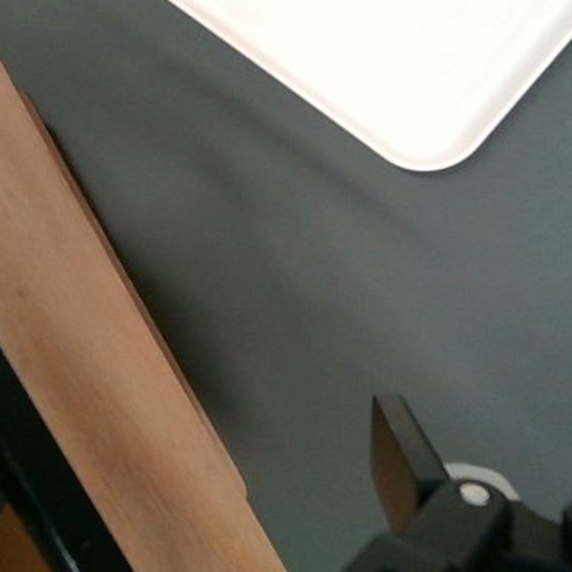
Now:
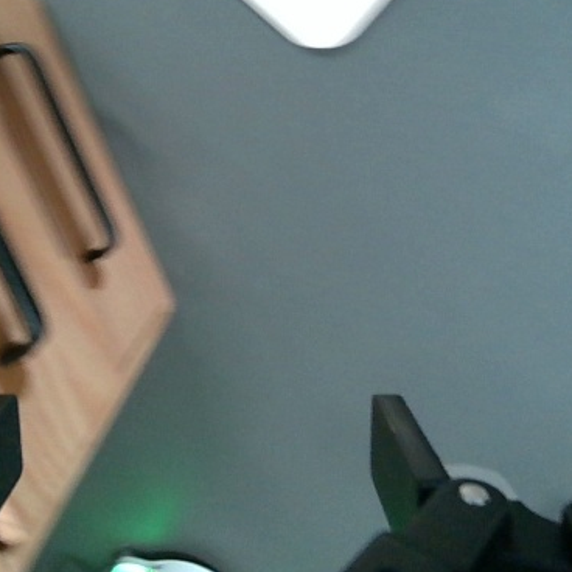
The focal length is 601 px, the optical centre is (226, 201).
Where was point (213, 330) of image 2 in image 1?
[295, 510]
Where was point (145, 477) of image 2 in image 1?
out of view
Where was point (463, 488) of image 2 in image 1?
on the gripper
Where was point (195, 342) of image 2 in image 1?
[272, 523]
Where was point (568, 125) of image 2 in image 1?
out of view
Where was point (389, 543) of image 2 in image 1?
on the gripper
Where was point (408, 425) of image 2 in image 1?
on the gripper
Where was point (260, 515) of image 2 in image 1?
out of view
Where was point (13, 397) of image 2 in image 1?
on the gripper
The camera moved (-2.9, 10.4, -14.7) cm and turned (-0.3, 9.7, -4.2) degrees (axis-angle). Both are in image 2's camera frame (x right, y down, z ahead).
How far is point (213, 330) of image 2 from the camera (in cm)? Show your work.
Same point in image 1: (295, 510)
Lens distortion: small
Without the rotation = (295, 510) rotated by (0.3, -9.7, 4.2) degrees = (170, 506)
Disparity in y = 506 − 330 = 176 px
Pixels from centre = 506 − 201 = 305 px
Depth = (focal length × move down − pixels from centre × move ahead) ÷ disparity = (601 × 10.4 − 305 × (-14.7)) ÷ 176 = (6250.4 − (-4483.5)) ÷ 176 = 10733.9 ÷ 176 = 61.0 cm
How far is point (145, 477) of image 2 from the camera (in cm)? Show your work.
Same point in image 1: out of view, so can't triangulate
Depth ≈ 67.1 cm
